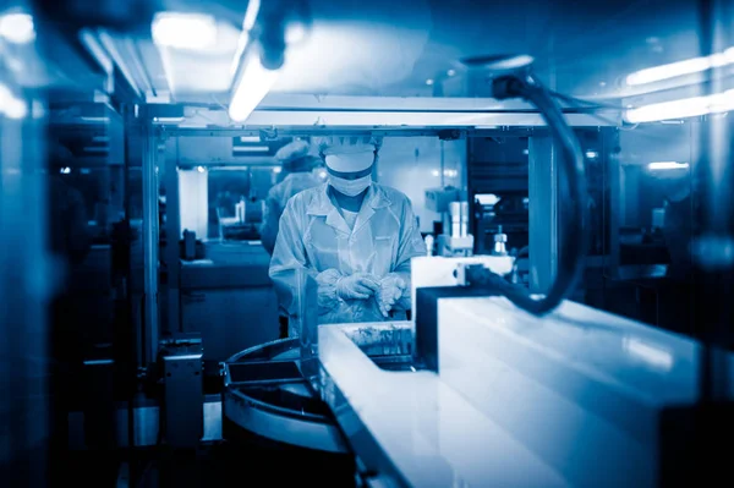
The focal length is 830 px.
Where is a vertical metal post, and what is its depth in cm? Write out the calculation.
Location: (149, 241)
Endpoints: (144, 119), (149, 363)
Size in the image = sqrt((149 - 144)^2 + (363 - 119)^2) = 244 px
True size: about 86.2 cm
Distance from the camera = focal length * true size / size in the image = 830 * 86.2 / 244 = 293.2 cm
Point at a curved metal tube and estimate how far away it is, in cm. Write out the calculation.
Location: (573, 199)
Endpoints: (531, 75), (558, 302)
Size in the image = sqrt((558 - 531)^2 + (302 - 75)^2) = 229 px
True size: about 49.0 cm
Distance from the camera = focal length * true size / size in the image = 830 * 49.0 / 229 = 177.6 cm
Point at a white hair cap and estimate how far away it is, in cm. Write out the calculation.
Location: (350, 162)
Endpoints: (327, 163), (373, 159)
Size in the image = sqrt((373 - 327)^2 + (163 - 159)^2) = 46 px
True size: about 17.9 cm
Distance from the camera = focal length * true size / size in the image = 830 * 17.9 / 46 = 323.0 cm
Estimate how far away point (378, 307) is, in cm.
322.8
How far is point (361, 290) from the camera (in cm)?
312.4
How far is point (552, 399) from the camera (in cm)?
164.4
